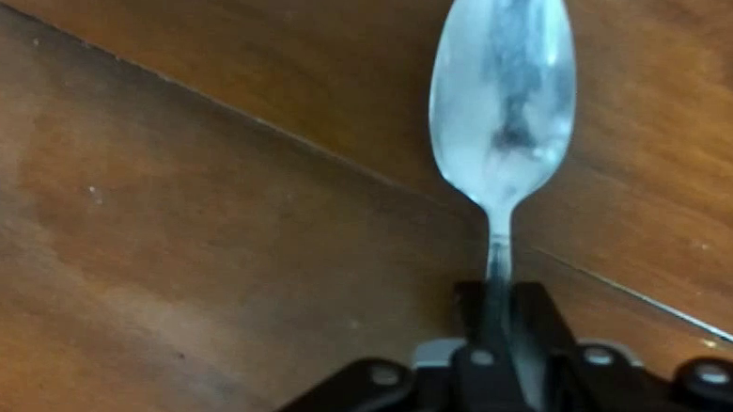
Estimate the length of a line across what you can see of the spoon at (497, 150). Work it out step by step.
True size: about 3.0 cm
Opposite edges: (432, 143), (562, 158)
Size in pixels = sqrt((562 - 432)^2 + (158 - 143)^2) = 131 px
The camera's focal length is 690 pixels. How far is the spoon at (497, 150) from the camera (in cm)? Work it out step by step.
Depth = focal length * true size / size in pixels = 690 * 3.0 / 131 = 15.8 cm
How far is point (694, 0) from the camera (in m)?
0.175
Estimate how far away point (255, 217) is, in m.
0.174
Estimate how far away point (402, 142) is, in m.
0.174
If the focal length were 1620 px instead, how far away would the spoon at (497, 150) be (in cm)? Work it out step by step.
Depth = focal length * true size / size in pixels = 1620 * 3.0 / 131 = 37.1 cm
